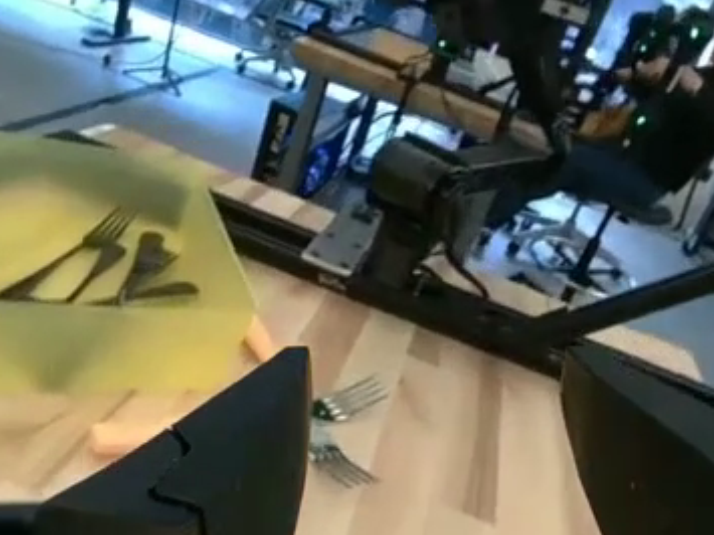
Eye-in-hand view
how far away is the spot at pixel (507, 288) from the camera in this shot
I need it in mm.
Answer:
735 millimetres.
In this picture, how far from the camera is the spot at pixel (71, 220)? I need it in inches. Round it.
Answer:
22 inches.
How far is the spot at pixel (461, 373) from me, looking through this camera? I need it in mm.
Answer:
556 millimetres.
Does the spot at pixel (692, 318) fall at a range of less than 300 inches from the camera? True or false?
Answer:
True.
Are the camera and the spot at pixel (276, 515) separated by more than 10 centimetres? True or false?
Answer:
False.
